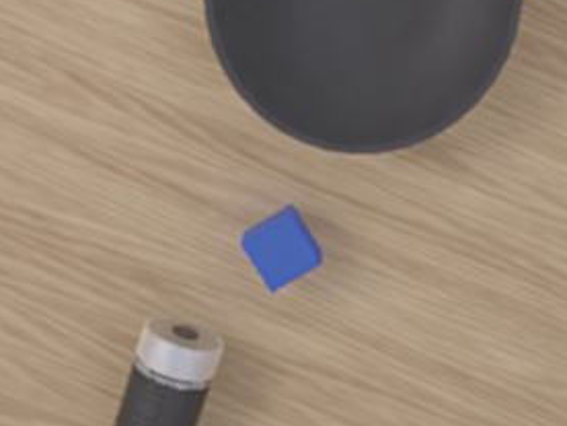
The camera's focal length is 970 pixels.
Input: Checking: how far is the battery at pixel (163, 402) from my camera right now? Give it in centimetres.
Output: Approximately 37.8 centimetres.
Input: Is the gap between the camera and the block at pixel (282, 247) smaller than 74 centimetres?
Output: yes
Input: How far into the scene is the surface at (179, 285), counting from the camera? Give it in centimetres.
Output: Maybe 40.3 centimetres.
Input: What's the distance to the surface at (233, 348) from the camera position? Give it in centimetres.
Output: 40.8 centimetres or so.
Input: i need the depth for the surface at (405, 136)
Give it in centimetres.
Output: About 36.0 centimetres from the camera.
